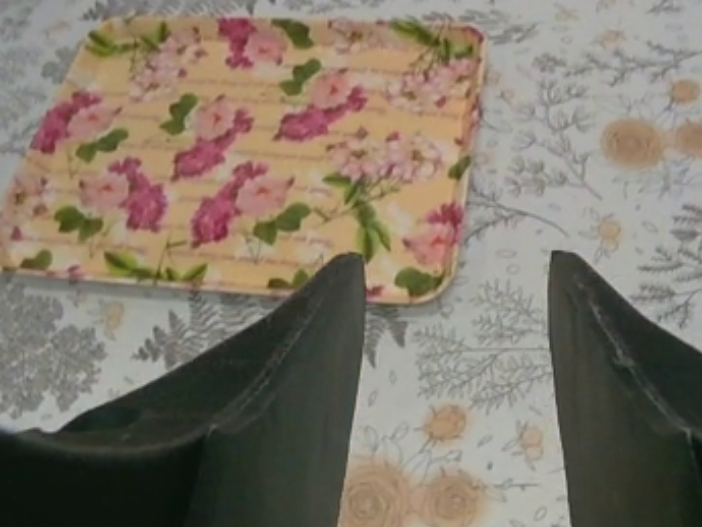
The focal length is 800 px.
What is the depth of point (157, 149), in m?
0.533
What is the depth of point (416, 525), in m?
0.391
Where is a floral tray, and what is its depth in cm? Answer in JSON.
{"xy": [210, 151], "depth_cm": 52.8}
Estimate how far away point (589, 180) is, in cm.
49.6
